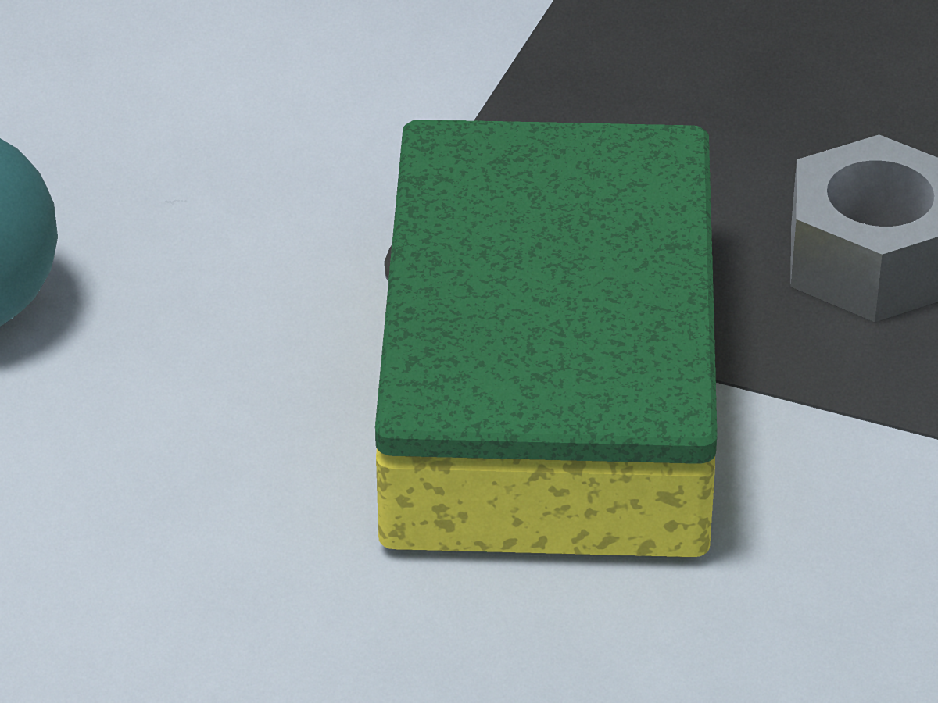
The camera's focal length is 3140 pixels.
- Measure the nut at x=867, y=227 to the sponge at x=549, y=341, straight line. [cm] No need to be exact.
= 8
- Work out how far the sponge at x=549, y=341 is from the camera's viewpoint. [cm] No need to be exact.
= 55
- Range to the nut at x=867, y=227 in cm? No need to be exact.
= 59
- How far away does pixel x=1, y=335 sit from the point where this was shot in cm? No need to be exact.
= 60
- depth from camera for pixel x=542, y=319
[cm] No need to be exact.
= 55
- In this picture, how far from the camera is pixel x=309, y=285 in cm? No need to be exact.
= 61
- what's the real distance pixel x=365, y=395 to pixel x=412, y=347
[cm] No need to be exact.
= 4
